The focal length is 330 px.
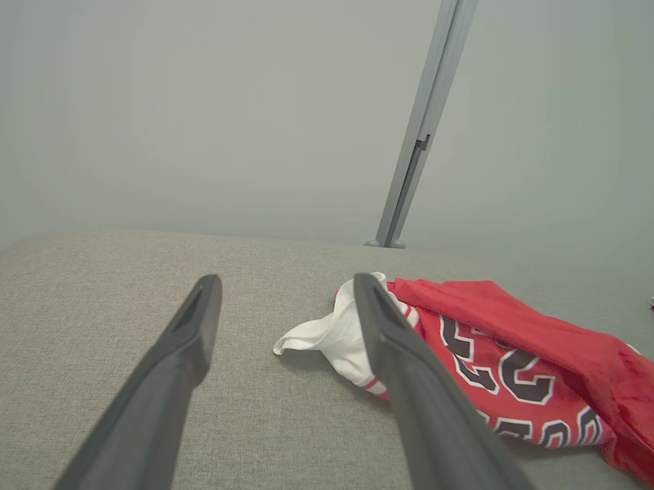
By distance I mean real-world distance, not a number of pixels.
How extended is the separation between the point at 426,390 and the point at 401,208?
2.631ft

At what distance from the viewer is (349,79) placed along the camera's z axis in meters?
0.676

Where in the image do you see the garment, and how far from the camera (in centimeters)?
(526,361), 26.1 centimeters

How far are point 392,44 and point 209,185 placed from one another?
46.1 cm

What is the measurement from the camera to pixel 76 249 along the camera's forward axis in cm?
39.6

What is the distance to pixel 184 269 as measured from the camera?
0.381 meters

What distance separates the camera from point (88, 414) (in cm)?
21.0

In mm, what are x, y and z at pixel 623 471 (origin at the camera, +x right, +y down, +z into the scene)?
(224, 171, 252)

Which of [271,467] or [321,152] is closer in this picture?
[271,467]

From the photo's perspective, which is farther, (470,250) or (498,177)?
(470,250)

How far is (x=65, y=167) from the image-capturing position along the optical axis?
2.142 ft

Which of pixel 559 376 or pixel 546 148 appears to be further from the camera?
pixel 546 148

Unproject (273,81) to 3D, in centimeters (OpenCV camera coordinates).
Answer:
(-10.4, -31.6, 65.2)

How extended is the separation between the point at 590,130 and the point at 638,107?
4.60 inches

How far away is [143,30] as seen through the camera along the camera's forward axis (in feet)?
1.881

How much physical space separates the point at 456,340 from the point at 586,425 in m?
0.101

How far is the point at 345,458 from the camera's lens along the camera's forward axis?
221mm

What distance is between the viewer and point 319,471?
0.211 m
